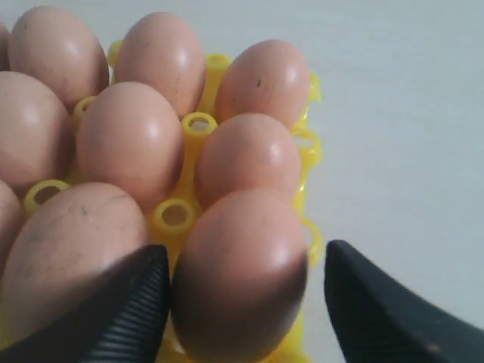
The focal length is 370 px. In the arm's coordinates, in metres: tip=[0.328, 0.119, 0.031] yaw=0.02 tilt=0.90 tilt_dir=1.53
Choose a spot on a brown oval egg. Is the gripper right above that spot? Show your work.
Brown oval egg: at (160, 56)
Spot straight below the gripper: (245, 271)
Gap right in the image ≈ -0.037 m
Gap up in the image ≈ 0.089 m
Image right, in the arm's axes = (cos(yaw), sin(yaw)) = (cos(0.02), sin(0.02)) = (1.000, 0.020)
Image up, in the arm's axes = (-sin(yaw), cos(yaw)) = (-0.020, 1.000)
Move = gap right × image right + gap up × image up = -0.037 × (1.000, 0.020) + 0.089 × (-0.020, 1.000) = (-0.039, 0.088) m
New position = tip + move = (0.328, 0.119) + (-0.039, 0.088) = (0.289, 0.207) m
Length of the move = √((-0.039)² + 0.088²) = 0.096 m
Lined up (within 0.02 m)? 0.096 ≥ 0.02, so no
